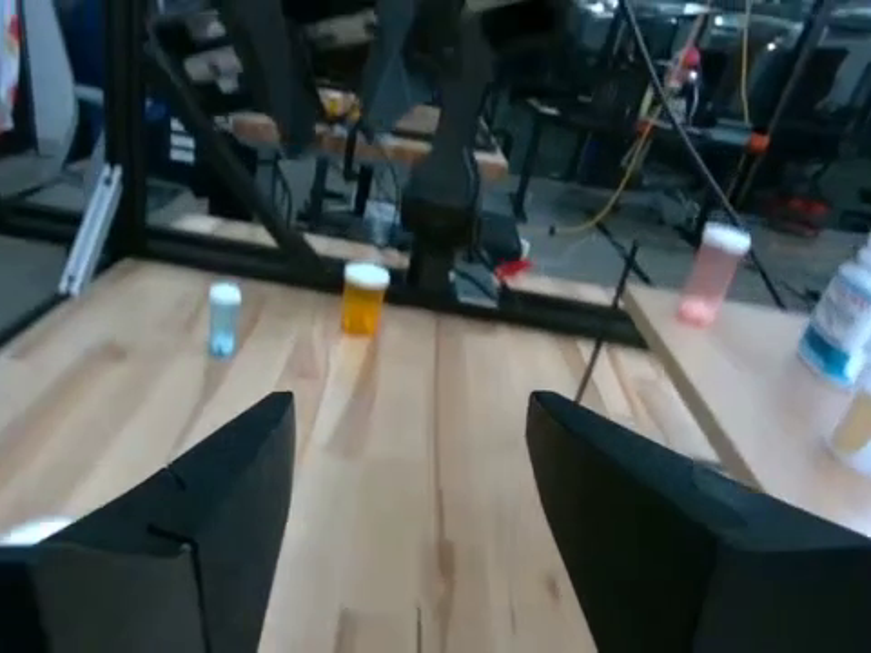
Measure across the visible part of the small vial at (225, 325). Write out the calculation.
Physical size ≈ 6.9 cm
Opposite edges: (225, 282), (225, 356)
Apparent size = 356 − 282 = 74 px
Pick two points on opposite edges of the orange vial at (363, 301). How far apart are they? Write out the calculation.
Physical size ≈ 7.3 cm
Opposite edges: (360, 333), (368, 263)
Apparent size = √((368 − 360)² + (333 − 263)²) = 70 px
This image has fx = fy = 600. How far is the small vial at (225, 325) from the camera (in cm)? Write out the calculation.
Distance from the camera = focal length × physical size ÷ apparent size = 600 × 6.9 ÷ 74 = 55.9 cm
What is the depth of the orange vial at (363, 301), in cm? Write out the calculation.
Distance from the camera = focal length × physical size ÷ apparent size = 600 × 7.3 ÷ 70 = 62.6 cm
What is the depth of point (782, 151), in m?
3.866
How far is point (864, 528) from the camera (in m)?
0.228
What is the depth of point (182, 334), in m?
0.575
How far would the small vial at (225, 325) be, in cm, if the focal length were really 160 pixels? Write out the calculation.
Distance from the camera = focal length × physical size ÷ apparent size = 160 × 6.9 ÷ 74 = 14.9 cm
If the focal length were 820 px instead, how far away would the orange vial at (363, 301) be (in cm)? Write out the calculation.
Distance from the camera = focal length × physical size ÷ apparent size = 820 × 7.3 ÷ 70 = 85.5 cm
